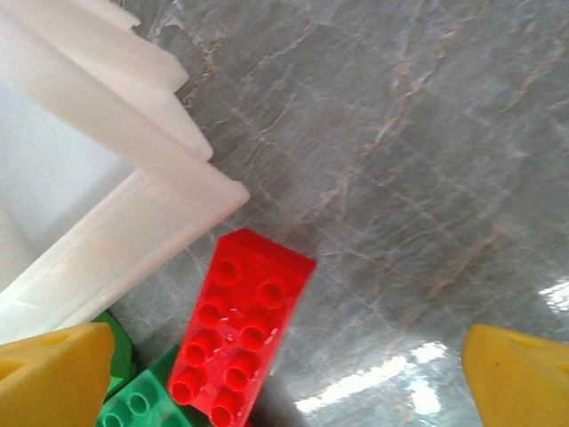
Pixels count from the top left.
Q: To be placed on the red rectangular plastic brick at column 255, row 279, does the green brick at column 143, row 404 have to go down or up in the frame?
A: Up
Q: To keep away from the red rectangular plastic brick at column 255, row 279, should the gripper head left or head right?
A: Right
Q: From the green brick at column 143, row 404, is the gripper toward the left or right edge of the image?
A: Right
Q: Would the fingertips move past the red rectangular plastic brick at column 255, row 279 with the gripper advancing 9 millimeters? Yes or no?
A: No
